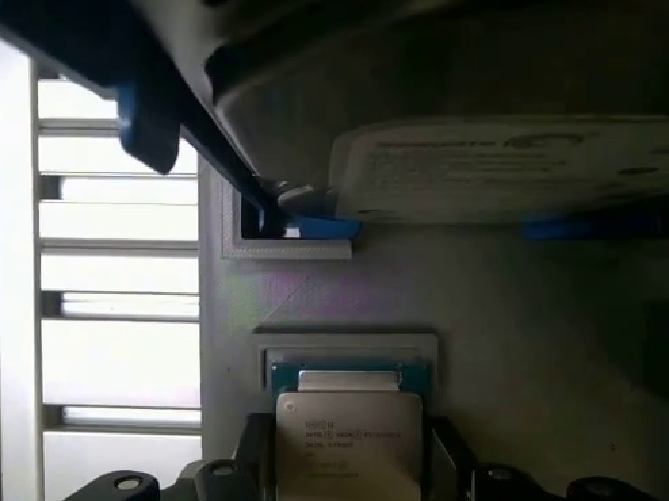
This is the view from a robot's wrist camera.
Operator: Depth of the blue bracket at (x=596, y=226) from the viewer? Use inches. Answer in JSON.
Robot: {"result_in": 6.1}
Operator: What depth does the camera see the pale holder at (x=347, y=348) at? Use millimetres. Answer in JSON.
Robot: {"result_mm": 163}
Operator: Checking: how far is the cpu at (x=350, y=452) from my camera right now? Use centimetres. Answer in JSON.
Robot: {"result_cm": 13.6}
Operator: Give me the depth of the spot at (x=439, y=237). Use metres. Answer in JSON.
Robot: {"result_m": 0.172}
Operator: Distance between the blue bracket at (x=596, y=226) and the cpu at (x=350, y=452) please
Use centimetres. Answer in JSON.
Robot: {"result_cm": 9.4}
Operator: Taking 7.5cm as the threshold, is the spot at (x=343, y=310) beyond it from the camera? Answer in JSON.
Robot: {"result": true}
